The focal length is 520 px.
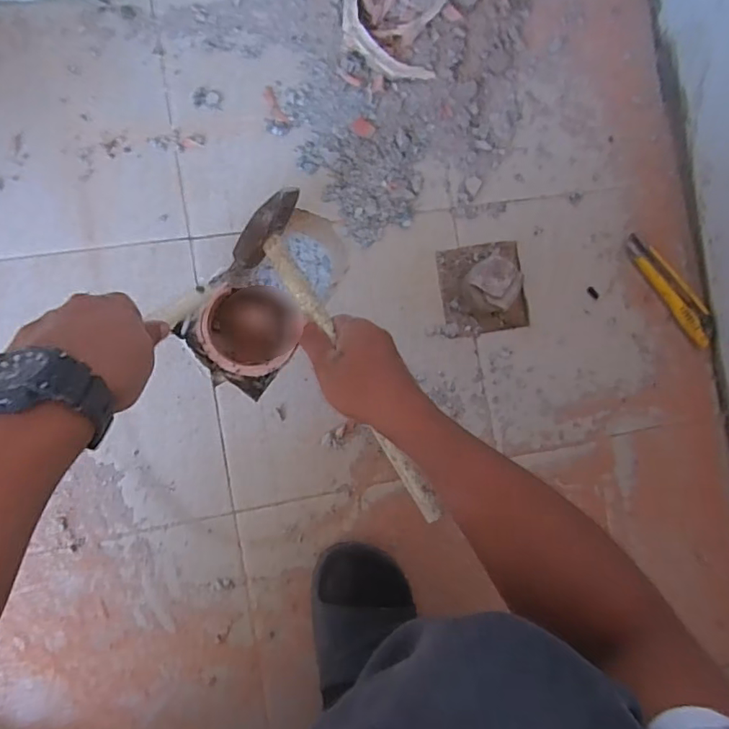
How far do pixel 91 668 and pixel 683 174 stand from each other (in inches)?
35.54

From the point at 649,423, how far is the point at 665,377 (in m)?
0.063

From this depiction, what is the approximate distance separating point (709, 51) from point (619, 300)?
1.025 feet

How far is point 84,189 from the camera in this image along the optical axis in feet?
1.812

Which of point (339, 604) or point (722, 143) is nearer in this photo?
point (339, 604)

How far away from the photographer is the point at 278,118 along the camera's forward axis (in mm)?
587

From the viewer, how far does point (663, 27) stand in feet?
2.221

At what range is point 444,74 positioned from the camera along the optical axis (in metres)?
0.611

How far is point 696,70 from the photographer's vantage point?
2.096 feet

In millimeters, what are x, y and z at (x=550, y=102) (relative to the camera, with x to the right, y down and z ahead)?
(235, -330, 653)

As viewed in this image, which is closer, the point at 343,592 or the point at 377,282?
the point at 343,592

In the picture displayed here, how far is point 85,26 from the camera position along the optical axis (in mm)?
563

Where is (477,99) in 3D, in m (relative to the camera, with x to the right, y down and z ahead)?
(0.136, -0.321, 0.626)

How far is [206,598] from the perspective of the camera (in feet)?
1.799

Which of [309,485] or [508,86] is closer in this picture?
[309,485]

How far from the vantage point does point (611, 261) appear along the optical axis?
25.68 inches

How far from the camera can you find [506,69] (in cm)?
64.1

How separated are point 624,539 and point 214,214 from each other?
2.023 feet

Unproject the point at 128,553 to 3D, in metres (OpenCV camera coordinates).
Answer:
(-0.246, 0.197, 0.538)

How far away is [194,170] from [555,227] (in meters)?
0.431

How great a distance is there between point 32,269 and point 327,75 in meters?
0.388
